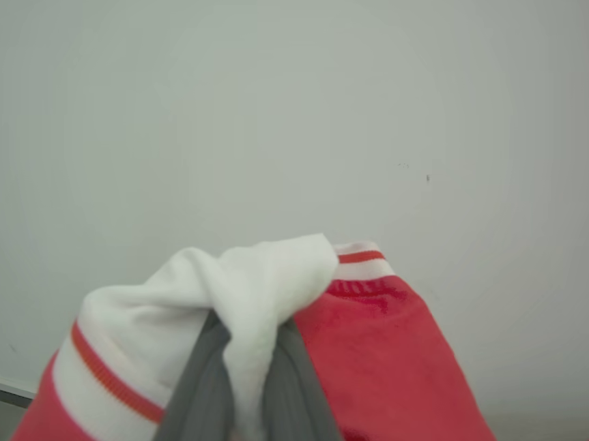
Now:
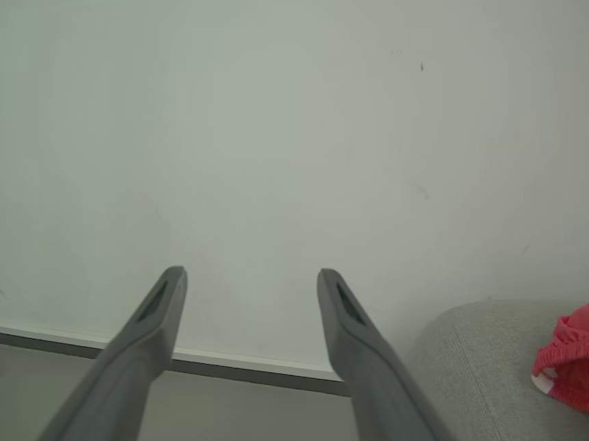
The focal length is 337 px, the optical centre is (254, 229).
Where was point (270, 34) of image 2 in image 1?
[287, 142]
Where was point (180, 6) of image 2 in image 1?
[208, 114]
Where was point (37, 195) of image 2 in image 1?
[62, 266]
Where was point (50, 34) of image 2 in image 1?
[90, 128]
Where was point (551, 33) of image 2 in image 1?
[554, 154]
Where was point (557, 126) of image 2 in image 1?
[564, 238]
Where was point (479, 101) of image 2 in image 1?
[485, 212]
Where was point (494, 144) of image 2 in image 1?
[502, 251]
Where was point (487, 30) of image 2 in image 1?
[491, 149]
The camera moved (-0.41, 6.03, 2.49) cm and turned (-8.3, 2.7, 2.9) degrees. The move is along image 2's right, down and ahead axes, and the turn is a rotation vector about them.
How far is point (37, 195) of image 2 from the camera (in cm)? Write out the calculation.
Match in image 1: (62, 266)
Lens distortion: small
With the camera's turn undone = (62, 266) rotated by (8.3, -2.7, -2.9) degrees = (43, 228)
Disparity in y = 228 - 195 = 33 px
Pixels from centre = 228 - 229 = -1 px
Depth = (focal length × move down - pixels from centre × move ahead) / disparity = (337 × 6.03 - (-1) × 2.49) / 33 = (2032.11 - (-2.49)) / 33 = 2034.6 / 33 = 61.7 cm
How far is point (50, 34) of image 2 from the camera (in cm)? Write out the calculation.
Match in image 1: (90, 128)
Lens distortion: too large to triangulate
Estimated depth ≈ 48.6 cm
